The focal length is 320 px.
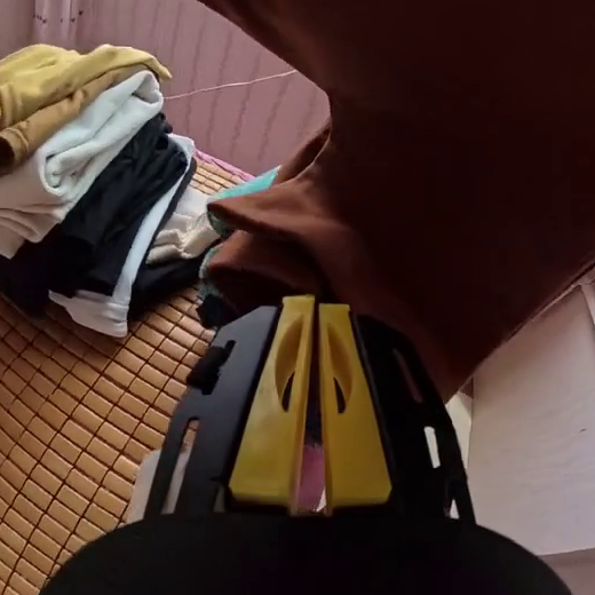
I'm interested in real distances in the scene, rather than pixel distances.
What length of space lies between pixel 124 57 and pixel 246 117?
0.974 meters

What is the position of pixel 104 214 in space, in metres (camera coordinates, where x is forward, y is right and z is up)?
(0.331, -0.226, 0.096)

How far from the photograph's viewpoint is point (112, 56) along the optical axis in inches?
11.18

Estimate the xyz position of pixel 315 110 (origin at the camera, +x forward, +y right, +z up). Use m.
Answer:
(1.082, 0.059, 0.699)

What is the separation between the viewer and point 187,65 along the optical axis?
1078 mm

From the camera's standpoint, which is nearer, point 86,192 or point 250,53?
point 86,192

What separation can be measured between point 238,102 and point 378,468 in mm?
1372

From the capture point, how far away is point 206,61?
41.41 inches

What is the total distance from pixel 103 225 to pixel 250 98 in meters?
1.055

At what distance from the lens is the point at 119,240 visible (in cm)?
38.5

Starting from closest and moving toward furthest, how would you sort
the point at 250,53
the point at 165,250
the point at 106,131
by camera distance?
the point at 106,131 < the point at 165,250 < the point at 250,53

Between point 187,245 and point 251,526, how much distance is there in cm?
47.5

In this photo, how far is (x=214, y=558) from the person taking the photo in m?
0.044

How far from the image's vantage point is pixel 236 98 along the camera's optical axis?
1132 mm

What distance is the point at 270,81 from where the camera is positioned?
1056 mm

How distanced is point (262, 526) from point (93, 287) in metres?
0.405

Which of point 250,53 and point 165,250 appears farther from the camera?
point 250,53

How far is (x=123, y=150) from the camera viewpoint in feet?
1.188

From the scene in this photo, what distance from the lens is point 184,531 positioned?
0.048 m

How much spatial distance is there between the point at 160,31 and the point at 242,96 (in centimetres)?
48.8

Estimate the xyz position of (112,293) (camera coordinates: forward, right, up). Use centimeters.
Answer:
(37.2, -23.5, 0.5)

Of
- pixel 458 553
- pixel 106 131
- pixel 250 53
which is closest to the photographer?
pixel 458 553
